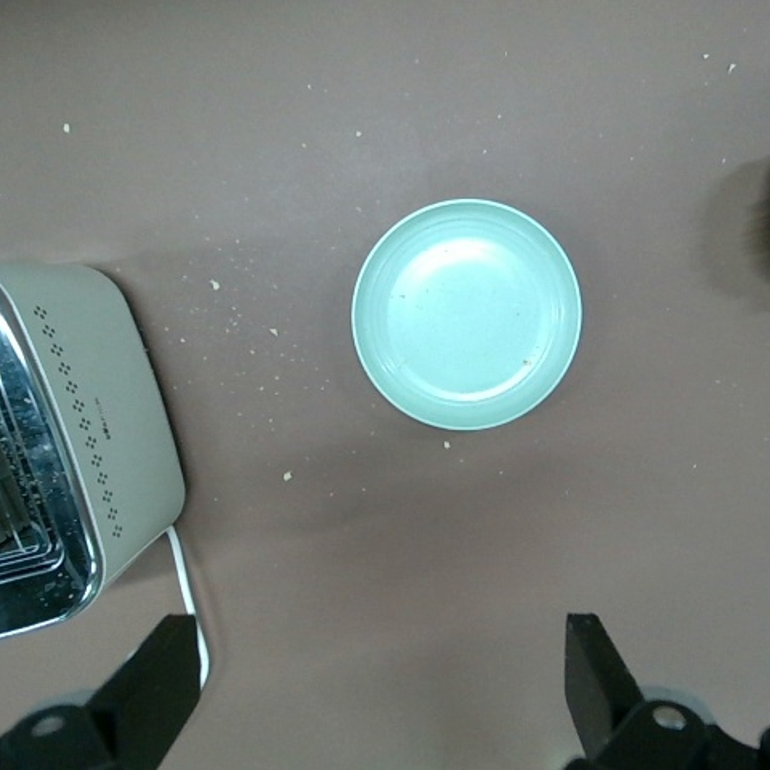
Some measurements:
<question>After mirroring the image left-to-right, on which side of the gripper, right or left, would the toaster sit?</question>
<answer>right</answer>
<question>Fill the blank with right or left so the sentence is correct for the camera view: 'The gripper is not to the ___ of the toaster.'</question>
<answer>left</answer>
